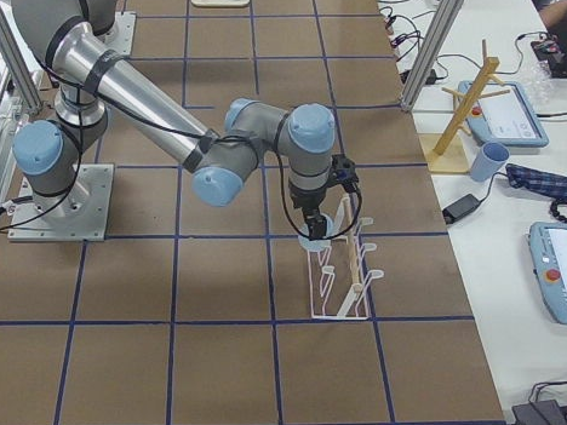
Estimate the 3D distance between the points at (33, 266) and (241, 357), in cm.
57.2
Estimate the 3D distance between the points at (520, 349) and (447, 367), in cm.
24.7
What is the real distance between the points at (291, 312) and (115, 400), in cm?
44.5
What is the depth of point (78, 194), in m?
1.16
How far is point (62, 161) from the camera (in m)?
1.06
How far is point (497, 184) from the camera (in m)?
1.35
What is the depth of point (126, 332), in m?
1.05
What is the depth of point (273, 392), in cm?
97.8
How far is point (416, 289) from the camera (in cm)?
109.2
